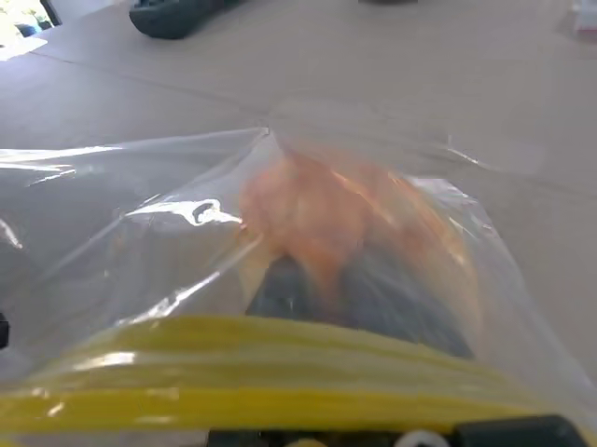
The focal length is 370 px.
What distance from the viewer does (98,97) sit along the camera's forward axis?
1.029ft

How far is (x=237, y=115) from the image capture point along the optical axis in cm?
26.2

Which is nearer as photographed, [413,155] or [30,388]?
[30,388]

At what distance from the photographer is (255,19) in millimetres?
396

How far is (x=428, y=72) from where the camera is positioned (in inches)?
10.55

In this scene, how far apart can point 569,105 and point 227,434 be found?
0.845ft

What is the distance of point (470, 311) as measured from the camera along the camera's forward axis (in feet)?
0.442

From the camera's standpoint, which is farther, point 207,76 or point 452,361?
point 207,76

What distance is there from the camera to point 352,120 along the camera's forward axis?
236 mm

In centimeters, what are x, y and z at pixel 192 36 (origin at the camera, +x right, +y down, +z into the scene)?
(-10.9, -19.7, 38.4)

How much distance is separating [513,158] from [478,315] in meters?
0.101

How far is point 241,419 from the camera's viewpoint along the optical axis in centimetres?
6.7

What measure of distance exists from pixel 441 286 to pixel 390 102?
148 millimetres

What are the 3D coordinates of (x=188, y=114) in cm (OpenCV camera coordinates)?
(-8.0, -8.2, 27.3)

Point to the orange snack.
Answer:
(326,218)

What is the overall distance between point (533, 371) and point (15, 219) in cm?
26.0

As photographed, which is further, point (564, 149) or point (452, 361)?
point (564, 149)

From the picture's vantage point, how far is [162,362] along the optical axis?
3.03 inches
